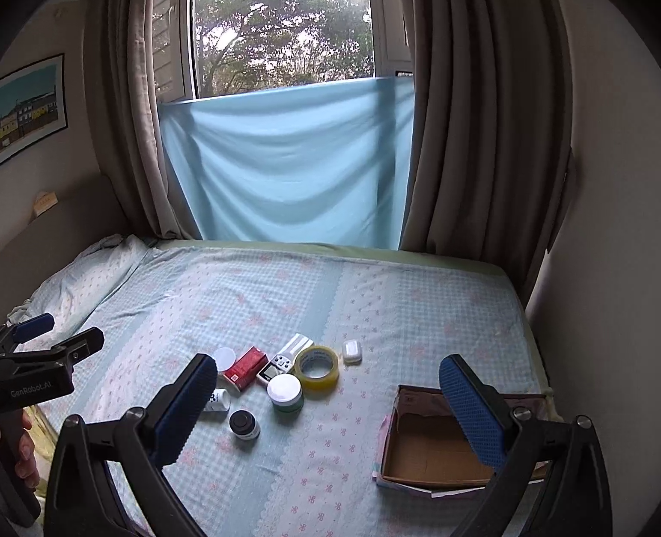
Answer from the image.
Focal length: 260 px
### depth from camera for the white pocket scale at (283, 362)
Estimated at 0.569 metres.

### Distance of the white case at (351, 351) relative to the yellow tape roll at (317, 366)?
Estimated: 0.088 metres.

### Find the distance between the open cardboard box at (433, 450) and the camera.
Estimated at 0.380 metres.

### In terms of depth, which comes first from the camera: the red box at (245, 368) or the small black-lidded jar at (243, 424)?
Pretty sure it's the small black-lidded jar.

